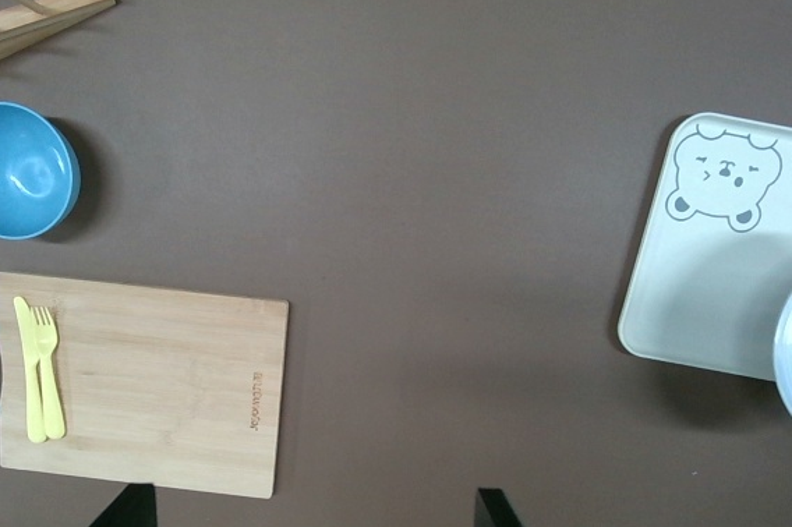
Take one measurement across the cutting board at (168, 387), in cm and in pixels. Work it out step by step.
Physical span ~ 32.4 cm
Edges: (2, 371), (279, 399)
Span in the image = sqrt((279 - 2)**2 + (399 - 371)**2) = 278 px
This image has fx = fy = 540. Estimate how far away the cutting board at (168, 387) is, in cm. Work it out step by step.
Depth = focal length * physical span / span in the image = 540 * 32.4 / 278 = 62.9 cm
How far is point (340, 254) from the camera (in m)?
0.600
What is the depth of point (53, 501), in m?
0.660
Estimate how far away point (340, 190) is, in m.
0.588
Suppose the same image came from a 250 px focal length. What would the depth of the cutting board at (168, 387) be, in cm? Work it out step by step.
Depth = focal length * physical span / span in the image = 250 * 32.4 / 278 = 29.1 cm
